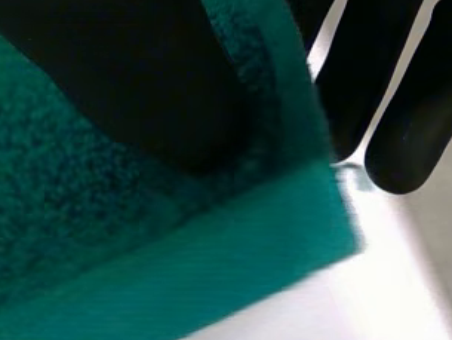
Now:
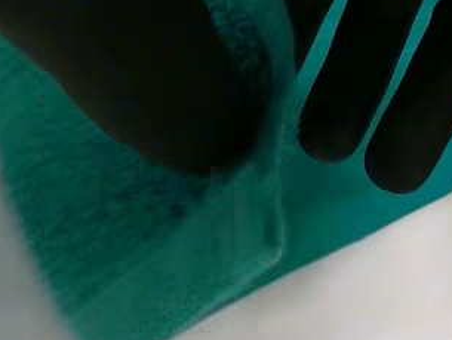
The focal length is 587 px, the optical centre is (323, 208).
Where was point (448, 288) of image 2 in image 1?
out of view
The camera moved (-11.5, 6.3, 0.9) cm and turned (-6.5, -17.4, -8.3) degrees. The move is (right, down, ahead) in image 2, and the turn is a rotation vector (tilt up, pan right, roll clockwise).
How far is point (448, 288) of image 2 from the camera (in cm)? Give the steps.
In image 1: out of view, so can't triangulate
Depth: about 29.4 cm
